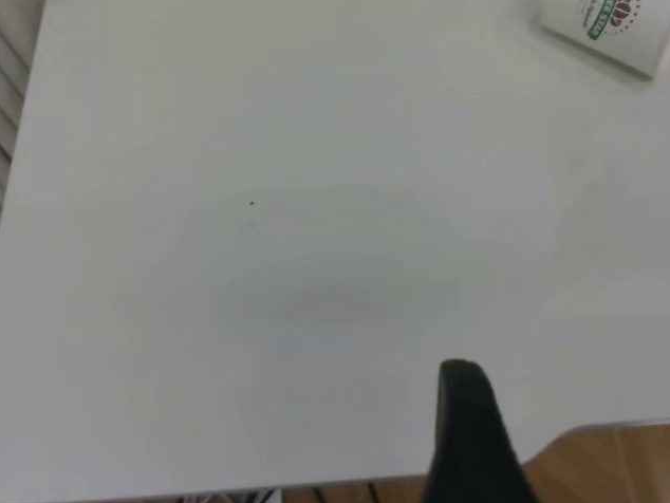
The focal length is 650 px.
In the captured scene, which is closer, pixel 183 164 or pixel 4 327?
pixel 4 327

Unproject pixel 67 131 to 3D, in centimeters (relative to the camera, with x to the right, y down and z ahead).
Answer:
(-24.4, -10.9, 60.0)

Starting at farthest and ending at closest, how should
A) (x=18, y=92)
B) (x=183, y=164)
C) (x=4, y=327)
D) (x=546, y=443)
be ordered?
1. (x=18, y=92)
2. (x=183, y=164)
3. (x=4, y=327)
4. (x=546, y=443)

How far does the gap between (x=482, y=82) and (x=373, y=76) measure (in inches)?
3.97

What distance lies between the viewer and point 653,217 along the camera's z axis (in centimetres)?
53.0

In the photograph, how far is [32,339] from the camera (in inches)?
20.02

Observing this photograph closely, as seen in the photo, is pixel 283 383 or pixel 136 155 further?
pixel 136 155

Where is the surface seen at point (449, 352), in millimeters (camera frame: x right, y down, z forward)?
(86, 76, 486)

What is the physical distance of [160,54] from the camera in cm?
63.7

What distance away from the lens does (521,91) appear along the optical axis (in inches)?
23.44

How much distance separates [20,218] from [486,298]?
0.395 metres

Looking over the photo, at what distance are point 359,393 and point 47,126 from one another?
1.245ft

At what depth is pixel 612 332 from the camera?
1.600ft

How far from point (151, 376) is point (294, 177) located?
0.204 metres

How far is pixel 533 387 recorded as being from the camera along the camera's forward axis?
472 mm

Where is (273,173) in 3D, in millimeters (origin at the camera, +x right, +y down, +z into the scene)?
(-54, -68, 568)

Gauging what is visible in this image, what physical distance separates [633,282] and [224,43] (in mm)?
430

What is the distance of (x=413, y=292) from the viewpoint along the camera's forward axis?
510mm

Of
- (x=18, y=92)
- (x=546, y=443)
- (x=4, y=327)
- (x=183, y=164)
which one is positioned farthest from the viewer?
(x=18, y=92)

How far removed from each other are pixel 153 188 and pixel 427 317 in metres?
0.261

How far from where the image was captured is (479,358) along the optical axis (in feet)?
1.584

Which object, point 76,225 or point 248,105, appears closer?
point 76,225

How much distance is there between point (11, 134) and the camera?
614 millimetres
